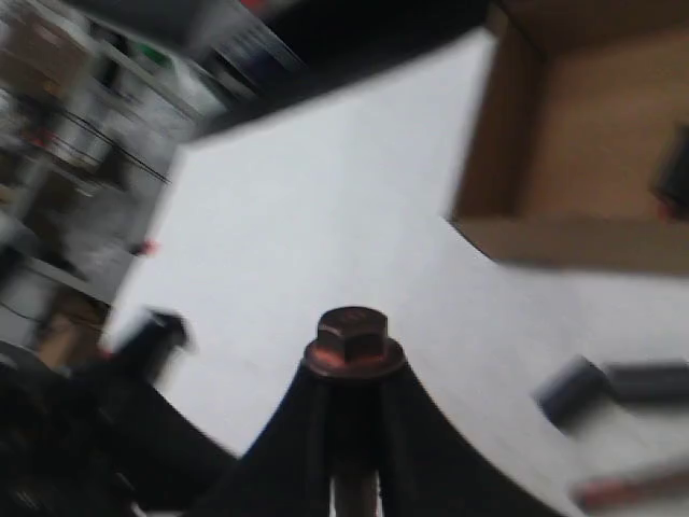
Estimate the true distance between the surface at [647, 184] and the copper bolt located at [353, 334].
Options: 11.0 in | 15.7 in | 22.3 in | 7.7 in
11.0 in
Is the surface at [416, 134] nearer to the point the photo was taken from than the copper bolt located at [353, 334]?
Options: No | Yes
No
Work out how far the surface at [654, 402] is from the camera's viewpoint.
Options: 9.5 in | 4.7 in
9.5 in
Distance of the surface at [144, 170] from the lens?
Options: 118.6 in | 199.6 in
118.6 in
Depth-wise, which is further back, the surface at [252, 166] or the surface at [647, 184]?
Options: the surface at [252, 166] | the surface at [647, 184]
the surface at [252, 166]
